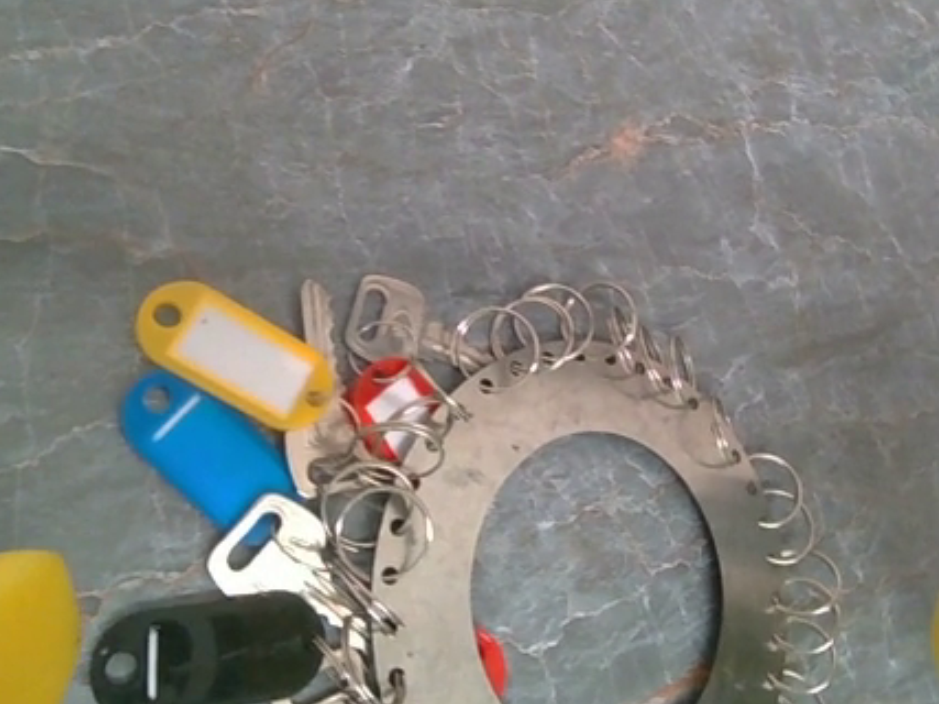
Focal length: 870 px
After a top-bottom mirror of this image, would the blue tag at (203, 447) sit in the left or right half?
Left.
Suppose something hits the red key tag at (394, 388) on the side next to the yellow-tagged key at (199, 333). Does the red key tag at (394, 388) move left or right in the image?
Right.
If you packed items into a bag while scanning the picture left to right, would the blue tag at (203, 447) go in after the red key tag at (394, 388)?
No.
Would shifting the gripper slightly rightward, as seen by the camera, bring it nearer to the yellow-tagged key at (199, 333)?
No.
